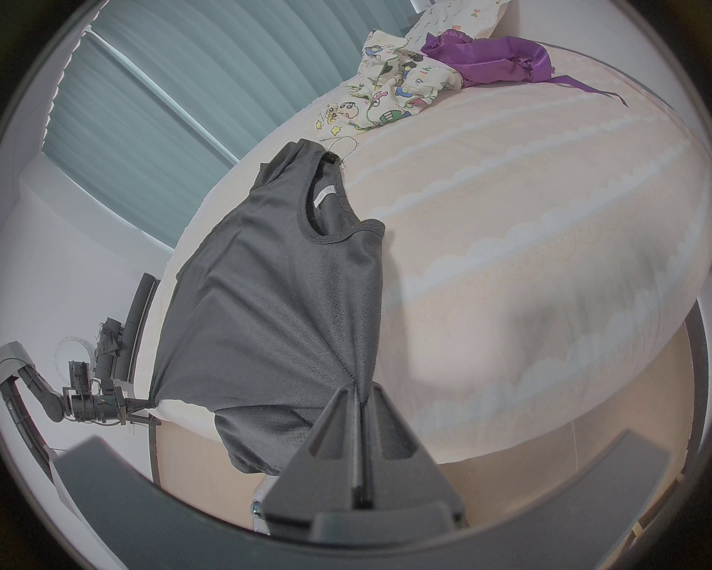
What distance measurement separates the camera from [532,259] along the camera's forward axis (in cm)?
8.8

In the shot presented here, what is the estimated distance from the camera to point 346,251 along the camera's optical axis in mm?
138

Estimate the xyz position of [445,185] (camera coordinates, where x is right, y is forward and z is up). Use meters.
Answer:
(0.076, 0.141, 0.084)

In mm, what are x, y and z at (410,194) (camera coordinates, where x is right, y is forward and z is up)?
(48, 156, 80)

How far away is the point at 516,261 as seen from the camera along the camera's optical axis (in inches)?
3.66

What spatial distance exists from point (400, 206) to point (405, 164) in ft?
0.21

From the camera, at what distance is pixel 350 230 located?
0.14 m

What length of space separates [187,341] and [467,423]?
0.35 meters

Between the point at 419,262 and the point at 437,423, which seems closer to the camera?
the point at 437,423

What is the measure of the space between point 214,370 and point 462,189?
291 millimetres

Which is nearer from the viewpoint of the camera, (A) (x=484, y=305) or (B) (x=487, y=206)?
(A) (x=484, y=305)

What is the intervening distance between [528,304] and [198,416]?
1.162 feet

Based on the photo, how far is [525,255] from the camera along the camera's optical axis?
9.1cm

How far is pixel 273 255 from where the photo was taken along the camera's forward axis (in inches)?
7.64

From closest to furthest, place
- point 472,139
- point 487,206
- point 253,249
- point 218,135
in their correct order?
point 487,206
point 472,139
point 253,249
point 218,135

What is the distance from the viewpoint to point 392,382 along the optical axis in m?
0.10

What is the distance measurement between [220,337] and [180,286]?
0.36 meters

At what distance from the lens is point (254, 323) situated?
161mm

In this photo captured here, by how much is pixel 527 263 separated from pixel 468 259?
0.04m

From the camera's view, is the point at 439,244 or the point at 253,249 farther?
the point at 253,249

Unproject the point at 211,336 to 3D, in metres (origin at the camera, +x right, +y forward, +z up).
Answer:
(-0.173, 0.195, -0.061)

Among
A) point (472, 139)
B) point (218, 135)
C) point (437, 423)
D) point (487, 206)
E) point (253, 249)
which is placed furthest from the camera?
point (218, 135)

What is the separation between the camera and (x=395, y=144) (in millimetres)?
202
